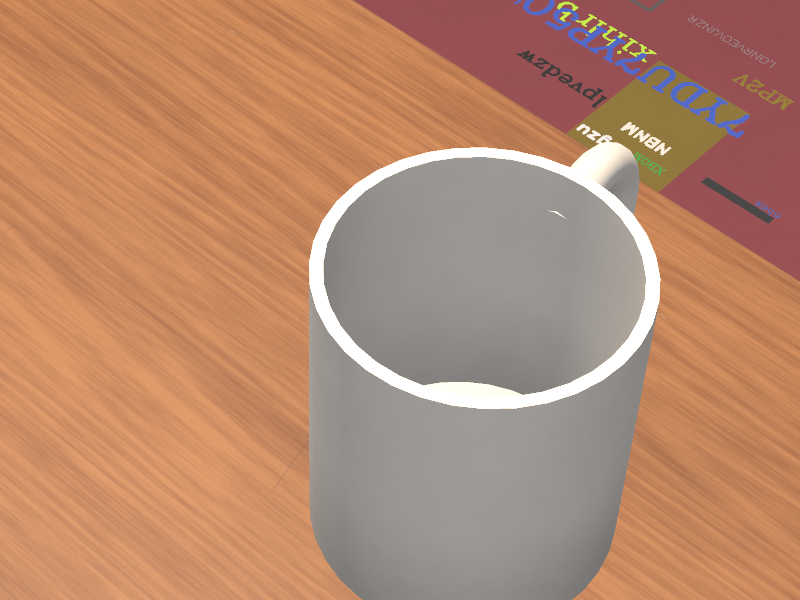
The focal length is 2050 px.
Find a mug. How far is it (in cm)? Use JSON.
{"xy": [478, 321], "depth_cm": 49.3}
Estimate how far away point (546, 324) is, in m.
0.486
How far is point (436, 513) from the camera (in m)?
0.434
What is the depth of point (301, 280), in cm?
53.7
